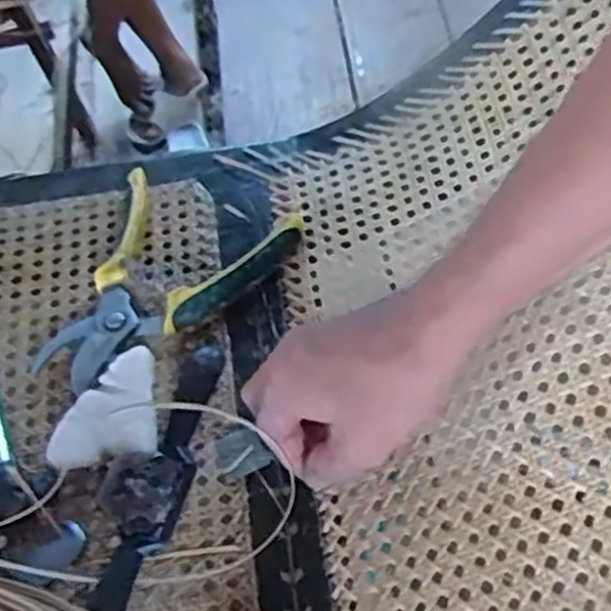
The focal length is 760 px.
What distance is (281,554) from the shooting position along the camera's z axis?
0.429 metres

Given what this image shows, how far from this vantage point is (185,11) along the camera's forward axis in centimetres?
196.6

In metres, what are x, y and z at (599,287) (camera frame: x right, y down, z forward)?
(0.160, -0.010, 0.401)

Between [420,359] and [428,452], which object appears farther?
[428,452]

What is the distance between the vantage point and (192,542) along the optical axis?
43.8cm

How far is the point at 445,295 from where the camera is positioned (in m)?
0.346

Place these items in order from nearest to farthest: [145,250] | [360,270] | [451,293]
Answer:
[451,293]
[360,270]
[145,250]

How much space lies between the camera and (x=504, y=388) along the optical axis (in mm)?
411

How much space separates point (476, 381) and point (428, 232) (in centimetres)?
11.7

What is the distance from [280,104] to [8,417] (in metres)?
1.337

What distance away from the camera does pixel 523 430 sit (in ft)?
1.287

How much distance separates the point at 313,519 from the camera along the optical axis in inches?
17.35

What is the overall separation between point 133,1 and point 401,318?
4.675 ft

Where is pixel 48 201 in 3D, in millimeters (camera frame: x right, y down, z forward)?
(-186, -74, 602)

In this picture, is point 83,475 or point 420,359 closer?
point 420,359

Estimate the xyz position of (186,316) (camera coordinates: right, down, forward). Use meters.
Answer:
(-0.076, 0.009, 0.515)

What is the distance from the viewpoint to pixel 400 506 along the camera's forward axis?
0.413 meters

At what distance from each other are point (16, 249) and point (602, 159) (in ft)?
1.379

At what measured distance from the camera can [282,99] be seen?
5.701 feet

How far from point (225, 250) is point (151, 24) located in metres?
1.257

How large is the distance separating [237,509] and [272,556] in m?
0.036

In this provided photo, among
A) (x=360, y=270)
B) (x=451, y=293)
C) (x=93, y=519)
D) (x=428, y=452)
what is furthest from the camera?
(x=360, y=270)

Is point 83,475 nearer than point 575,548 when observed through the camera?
No
